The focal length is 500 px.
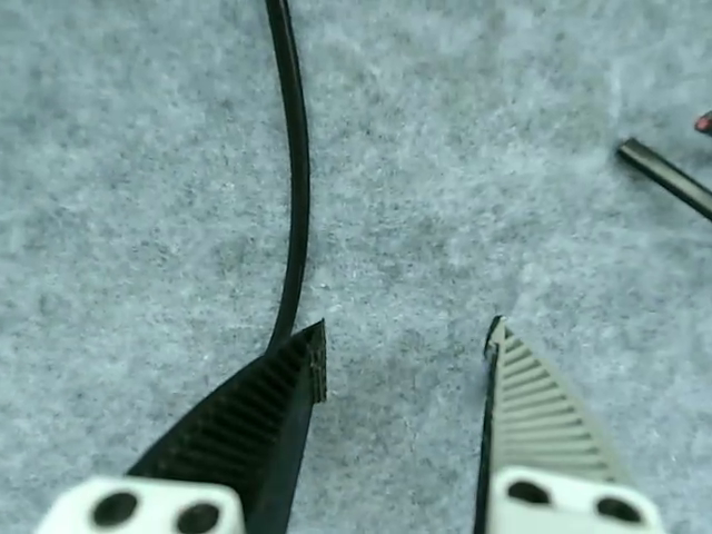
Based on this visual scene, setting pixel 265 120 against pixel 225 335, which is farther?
pixel 225 335

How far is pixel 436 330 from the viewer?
13.8 cm

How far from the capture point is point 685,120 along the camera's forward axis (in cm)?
11.6

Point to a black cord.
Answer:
(295, 167)

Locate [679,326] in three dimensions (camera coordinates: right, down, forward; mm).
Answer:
(88, 16, 137)

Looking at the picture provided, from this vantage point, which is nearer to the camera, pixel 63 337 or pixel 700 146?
pixel 700 146

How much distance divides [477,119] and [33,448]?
0.161 m

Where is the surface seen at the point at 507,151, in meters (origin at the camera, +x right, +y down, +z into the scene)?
(0.036, -0.027, 0.118)

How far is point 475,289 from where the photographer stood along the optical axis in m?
0.133

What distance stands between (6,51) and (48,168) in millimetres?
26

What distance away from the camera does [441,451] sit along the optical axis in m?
0.155

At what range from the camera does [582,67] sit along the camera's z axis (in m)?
0.111

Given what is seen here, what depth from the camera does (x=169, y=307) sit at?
0.443 feet

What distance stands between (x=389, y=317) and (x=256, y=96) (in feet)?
0.214

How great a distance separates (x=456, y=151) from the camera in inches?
4.66

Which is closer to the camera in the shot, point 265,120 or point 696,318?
point 265,120

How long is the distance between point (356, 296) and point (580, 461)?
67 mm

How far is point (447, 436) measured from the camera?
6.01 inches
